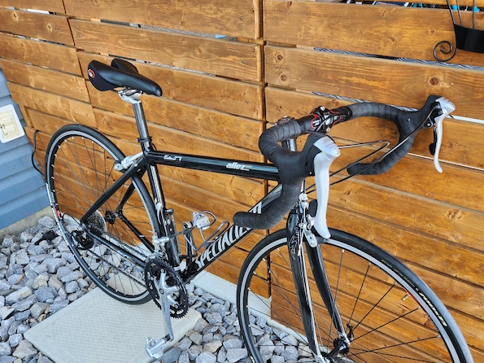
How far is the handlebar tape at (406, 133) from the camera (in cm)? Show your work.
Edges: (347, 108), (440, 108)
Actual size ~ 20.6 cm
Apparent size = 440 - 347 = 93 px
Focal length ~ 430 px
Distance from the camera = focal length * actual size / apparent size = 430 * 20.6 / 93 = 95.2 cm
